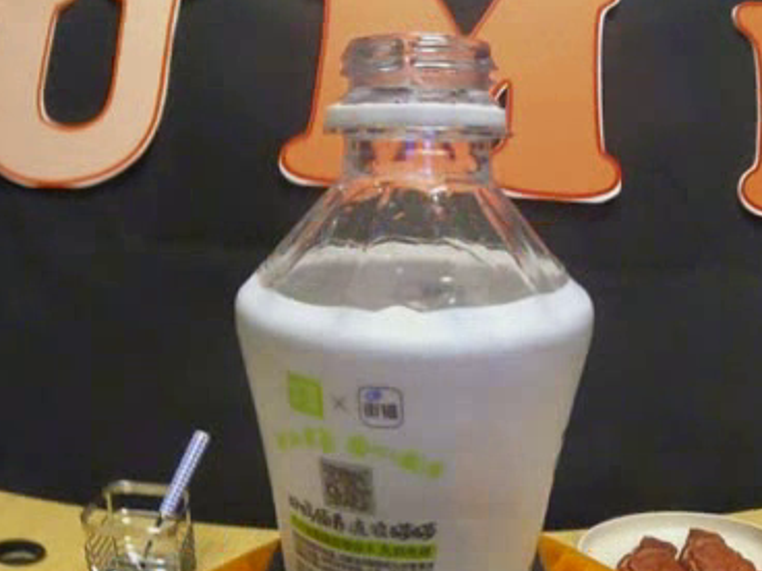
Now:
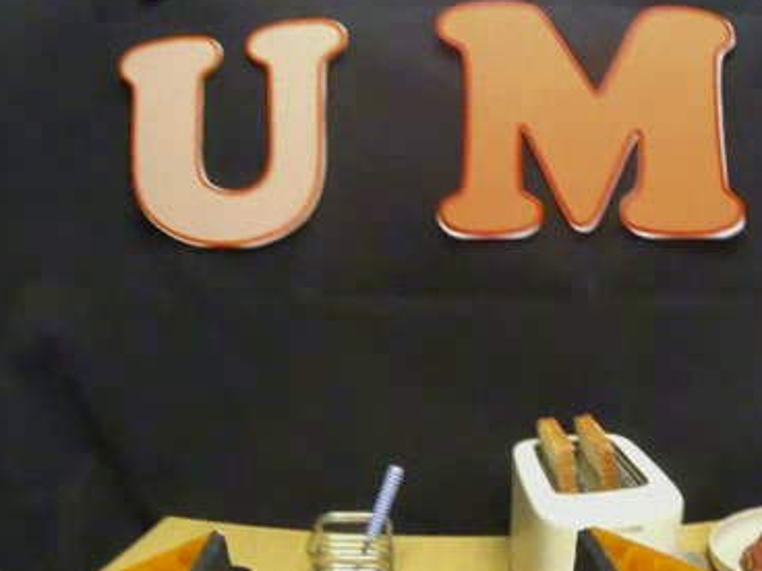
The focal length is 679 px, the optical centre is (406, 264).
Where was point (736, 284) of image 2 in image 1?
[609, 258]
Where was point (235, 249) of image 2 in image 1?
[65, 190]
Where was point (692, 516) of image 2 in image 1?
[554, 520]
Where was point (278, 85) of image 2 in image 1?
[130, 18]
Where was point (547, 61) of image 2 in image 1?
[414, 4]
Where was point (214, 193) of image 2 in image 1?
[50, 128]
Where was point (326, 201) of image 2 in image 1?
[161, 139]
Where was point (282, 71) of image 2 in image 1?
[136, 4]
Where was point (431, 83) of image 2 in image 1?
[288, 22]
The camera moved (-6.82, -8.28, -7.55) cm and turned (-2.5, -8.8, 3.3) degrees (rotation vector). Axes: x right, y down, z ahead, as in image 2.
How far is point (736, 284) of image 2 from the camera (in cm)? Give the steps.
Match in image 1: (609, 258)
Lens distortion: too large to triangulate
Estimated depth ≈ 71.3 cm
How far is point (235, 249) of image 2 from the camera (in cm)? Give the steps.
Match in image 1: (65, 190)
Lens distortion: too large to triangulate
Estimated depth ≈ 76.9 cm
